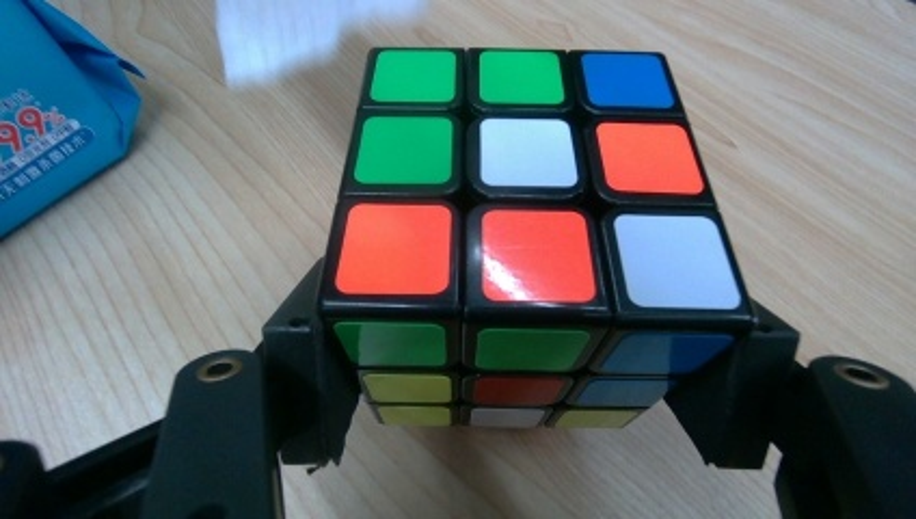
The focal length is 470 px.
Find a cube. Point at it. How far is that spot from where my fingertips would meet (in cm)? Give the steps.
Where the fingertips would meet: at (494, 286), depth ~ 11.2 cm
Cube: at (530, 184), depth ~ 6.2 cm
Ahead = object depth - fingertip depth = 6.2 - 11.2 = -5.0 cm
Right of the fingertips ~ 0.1 cm
Down from the fingertips ~ -1.6 cm
Distance = sqrt(ahead**2 + right**2 + down**2) = sqrt((-5.0)**2 + 0.1**2 + (-1.6)**2) = 5.3 cm
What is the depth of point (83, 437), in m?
0.121
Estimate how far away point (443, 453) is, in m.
0.124
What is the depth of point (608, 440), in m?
0.128
